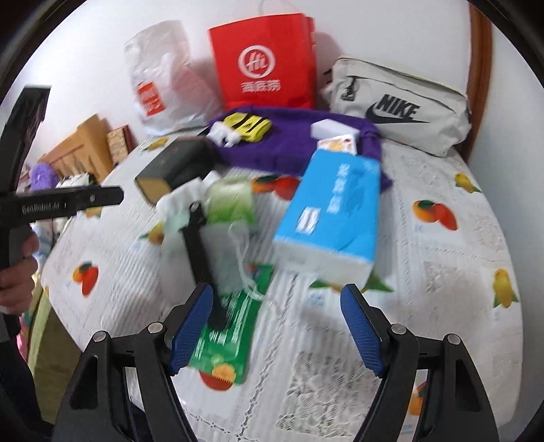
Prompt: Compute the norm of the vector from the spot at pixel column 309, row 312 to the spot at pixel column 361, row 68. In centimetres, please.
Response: approximately 47.7 cm

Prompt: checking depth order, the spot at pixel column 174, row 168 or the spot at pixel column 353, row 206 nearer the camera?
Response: the spot at pixel column 353, row 206

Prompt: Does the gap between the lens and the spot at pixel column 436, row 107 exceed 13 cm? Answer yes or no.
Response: yes

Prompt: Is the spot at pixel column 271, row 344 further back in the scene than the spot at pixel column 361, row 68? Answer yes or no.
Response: no

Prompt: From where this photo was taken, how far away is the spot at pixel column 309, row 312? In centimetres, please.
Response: approximately 18.3 cm

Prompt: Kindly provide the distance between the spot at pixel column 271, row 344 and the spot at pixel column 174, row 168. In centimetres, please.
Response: approximately 25.2 cm

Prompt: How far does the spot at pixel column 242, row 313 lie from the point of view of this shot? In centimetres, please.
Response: approximately 18.2 cm

